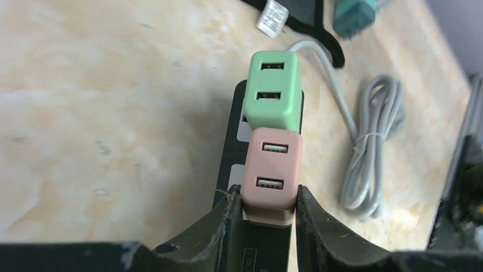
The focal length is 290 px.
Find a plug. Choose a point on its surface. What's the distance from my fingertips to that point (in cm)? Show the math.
Where the fingertips would meet: pixel (270, 193), depth ≈ 14.9 cm
Plug: pixel (270, 180), depth ≈ 13.1 cm
Ahead = object depth − fingertip depth = 13.1 − 14.9 = -1.8 cm
Right of the fingertips ≈ 0.0 cm
Down from the fingertips ≈ -0.8 cm
Distance = √(ahead² + right² + down²) = √((-1.8)² + 0.0² + (-0.8)²) = 2.0 cm
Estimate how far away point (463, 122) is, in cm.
52.3
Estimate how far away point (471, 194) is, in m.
0.435
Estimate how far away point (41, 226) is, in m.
0.143
